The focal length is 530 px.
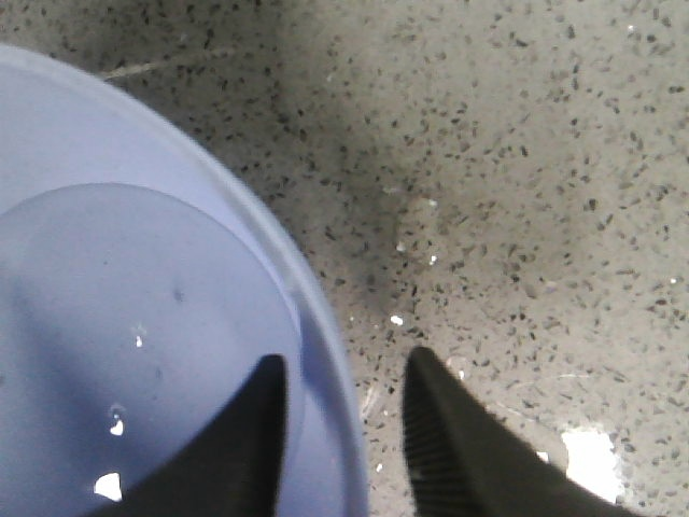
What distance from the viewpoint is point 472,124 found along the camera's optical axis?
145mm

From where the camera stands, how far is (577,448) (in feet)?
0.481

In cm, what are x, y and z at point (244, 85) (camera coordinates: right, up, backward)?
(-3.0, 4.6, -15.1)

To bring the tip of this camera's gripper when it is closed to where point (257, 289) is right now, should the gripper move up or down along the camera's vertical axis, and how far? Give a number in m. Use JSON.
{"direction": "up", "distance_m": 0.021}

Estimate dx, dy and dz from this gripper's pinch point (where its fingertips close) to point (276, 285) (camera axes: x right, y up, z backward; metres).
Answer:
(-0.020, 0.022, -0.021)

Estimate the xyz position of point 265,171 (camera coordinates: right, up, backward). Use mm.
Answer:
(-24, 22, -152)

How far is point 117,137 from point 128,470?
9.3cm

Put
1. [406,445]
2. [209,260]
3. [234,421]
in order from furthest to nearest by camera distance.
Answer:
[209,260], [406,445], [234,421]

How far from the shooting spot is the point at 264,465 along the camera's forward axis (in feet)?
0.276

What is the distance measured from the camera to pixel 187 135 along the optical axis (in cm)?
15.3

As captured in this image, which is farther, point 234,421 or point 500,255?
point 500,255

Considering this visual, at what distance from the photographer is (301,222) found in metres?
0.151

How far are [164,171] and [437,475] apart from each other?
98mm

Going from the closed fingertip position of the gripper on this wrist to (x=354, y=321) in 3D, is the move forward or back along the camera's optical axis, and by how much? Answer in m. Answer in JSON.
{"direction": "forward", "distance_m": 0.034}

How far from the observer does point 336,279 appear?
15.2cm

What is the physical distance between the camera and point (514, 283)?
0.146 metres

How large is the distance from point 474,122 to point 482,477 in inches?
3.98

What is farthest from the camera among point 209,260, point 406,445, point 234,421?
point 209,260

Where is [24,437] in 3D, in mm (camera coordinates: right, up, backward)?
(-91, -53, -148)

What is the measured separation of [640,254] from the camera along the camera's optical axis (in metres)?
0.142

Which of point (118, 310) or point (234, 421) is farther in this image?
point (118, 310)

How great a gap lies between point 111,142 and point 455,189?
0.295 ft

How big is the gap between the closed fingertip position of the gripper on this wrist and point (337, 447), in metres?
0.027

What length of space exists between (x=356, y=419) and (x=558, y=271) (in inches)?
2.70

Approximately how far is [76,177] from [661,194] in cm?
15.3

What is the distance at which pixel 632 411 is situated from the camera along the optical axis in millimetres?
144
